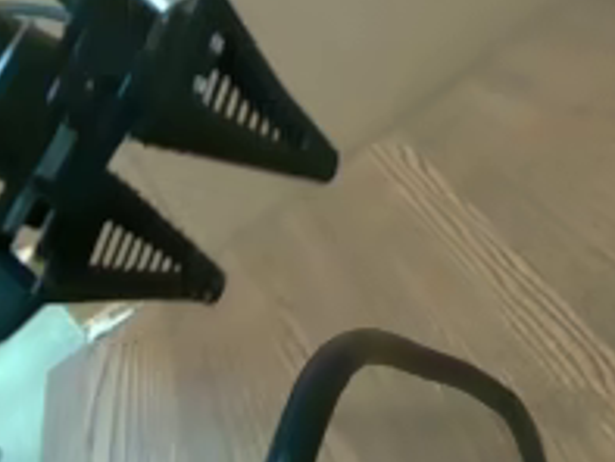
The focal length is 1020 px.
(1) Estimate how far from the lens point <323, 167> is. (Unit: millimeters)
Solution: Around 359mm.
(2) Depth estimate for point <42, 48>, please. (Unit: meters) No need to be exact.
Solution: It's roughly 0.35m from the lens.
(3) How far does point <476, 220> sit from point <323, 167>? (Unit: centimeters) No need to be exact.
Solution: It comes to 44cm.
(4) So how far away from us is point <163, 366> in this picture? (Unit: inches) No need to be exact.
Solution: Roughly 35in.
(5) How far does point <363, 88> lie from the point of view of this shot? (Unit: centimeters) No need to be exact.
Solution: Roughly 100cm.
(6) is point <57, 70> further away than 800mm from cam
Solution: No
